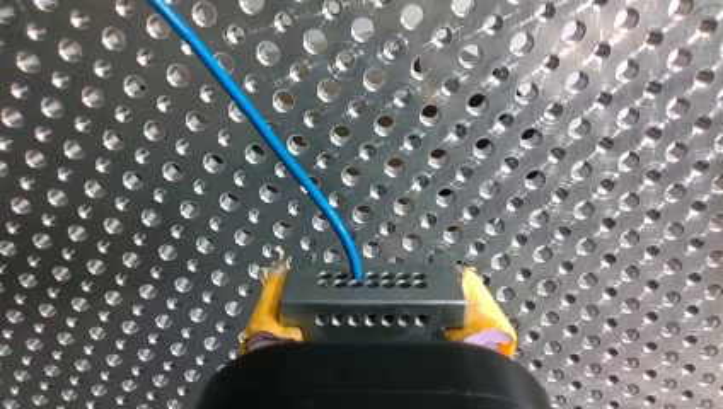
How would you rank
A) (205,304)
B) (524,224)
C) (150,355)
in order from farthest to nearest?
(150,355) → (205,304) → (524,224)

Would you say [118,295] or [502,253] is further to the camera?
[118,295]

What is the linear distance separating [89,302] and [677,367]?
0.320 meters

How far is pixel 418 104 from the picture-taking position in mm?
219

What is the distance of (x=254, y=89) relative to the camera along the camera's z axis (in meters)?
0.220

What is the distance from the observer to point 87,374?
0.985ft

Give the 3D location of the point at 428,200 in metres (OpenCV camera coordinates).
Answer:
(0.030, -0.009, 0.239)

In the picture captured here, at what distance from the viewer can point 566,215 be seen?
0.241 metres

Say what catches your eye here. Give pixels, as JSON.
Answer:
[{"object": "blue cable", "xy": [278, 147]}, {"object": "grey connector", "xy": [375, 288]}]

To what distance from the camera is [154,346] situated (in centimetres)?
28.8

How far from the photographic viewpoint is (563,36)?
0.205 meters

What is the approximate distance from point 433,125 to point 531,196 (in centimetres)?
5.7

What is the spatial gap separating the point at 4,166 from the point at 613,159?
0.914 feet

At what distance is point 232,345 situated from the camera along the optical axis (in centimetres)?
28.6

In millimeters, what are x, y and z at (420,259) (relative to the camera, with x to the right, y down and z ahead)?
(28, 20, 255)

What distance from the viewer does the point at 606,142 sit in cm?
22.6

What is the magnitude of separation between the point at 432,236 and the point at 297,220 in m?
0.066

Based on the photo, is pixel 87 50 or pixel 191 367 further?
pixel 191 367
